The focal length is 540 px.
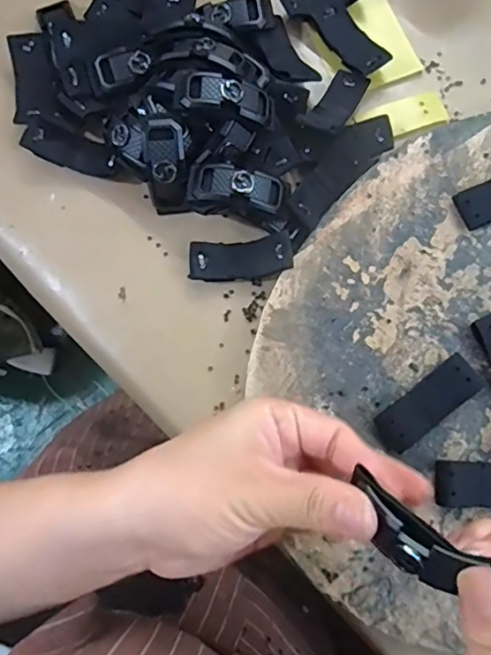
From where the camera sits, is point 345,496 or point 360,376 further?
point 360,376

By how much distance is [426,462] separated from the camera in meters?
0.32

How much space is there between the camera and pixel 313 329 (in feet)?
1.09

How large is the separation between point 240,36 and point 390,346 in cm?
23.2

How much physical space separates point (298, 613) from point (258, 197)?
0.27 metres

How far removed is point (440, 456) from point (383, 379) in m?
0.06

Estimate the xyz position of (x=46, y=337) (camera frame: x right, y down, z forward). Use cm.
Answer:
(-36.4, 1.5, 103.2)

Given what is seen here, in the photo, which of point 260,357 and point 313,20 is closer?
point 260,357

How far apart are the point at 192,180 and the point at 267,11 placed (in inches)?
5.61

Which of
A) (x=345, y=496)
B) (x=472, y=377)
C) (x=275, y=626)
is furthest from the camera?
(x=275, y=626)

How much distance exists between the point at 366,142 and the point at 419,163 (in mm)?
38

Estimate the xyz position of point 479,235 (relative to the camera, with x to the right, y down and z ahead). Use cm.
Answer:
(15.3, -6.0, 33.8)

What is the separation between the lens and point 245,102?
0.33 m

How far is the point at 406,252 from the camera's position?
0.34 metres

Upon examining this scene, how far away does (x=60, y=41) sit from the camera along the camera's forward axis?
0.36 metres

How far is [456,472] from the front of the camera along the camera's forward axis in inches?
11.98

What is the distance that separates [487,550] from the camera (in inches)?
7.52

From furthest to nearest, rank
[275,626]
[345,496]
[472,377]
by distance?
[275,626], [472,377], [345,496]

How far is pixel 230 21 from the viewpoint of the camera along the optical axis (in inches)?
14.23

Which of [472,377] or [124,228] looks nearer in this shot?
[472,377]

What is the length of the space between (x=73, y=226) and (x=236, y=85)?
5.60 inches

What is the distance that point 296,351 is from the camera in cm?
33.2

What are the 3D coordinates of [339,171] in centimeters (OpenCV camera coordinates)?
(6.4, -10.4, 35.2)
